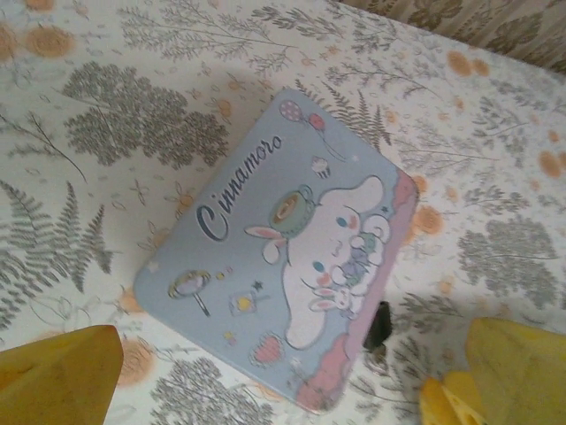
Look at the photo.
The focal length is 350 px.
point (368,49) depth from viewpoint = 0.399 m
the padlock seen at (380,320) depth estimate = 0.278 m
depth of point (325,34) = 0.382 m
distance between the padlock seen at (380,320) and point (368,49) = 0.304 m
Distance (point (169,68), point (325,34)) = 0.183 m
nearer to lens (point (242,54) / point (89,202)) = point (89,202)
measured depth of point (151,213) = 0.258 m
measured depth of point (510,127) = 0.452 m
